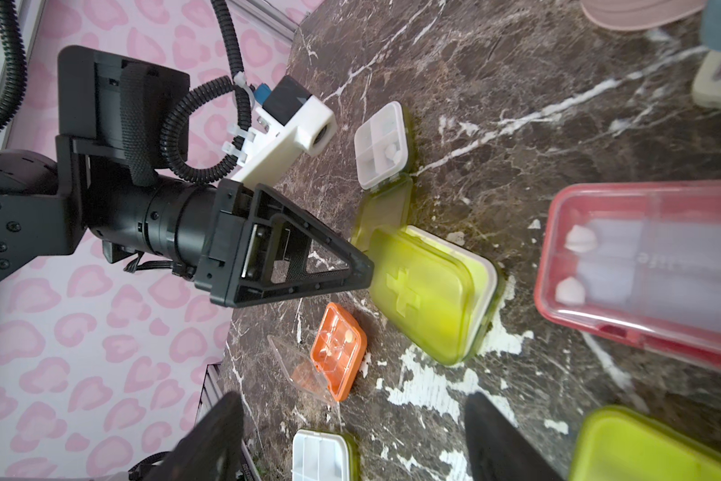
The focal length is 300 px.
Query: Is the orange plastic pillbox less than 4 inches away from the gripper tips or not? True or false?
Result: false
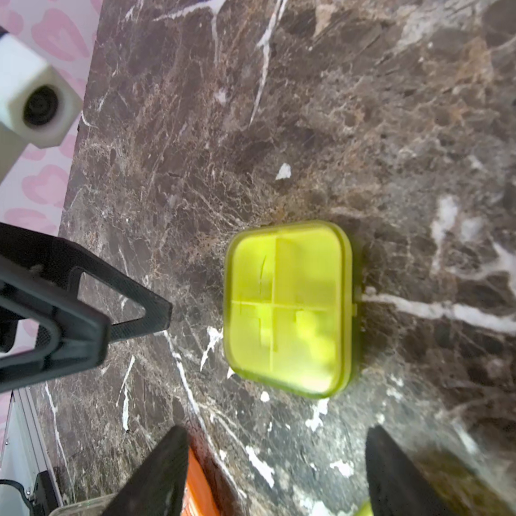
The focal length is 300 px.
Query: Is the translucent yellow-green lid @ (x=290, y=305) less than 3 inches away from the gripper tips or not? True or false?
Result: true
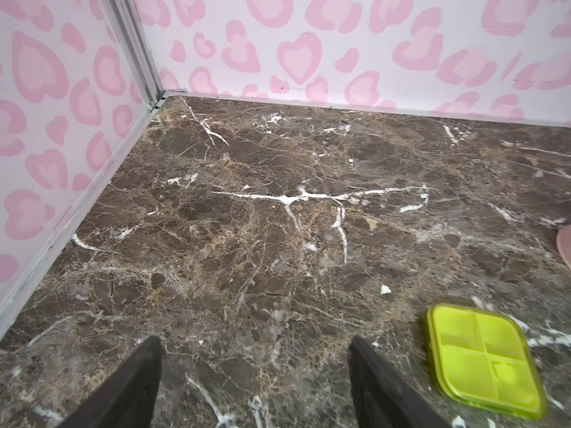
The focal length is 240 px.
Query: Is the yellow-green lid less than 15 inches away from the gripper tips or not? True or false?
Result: true
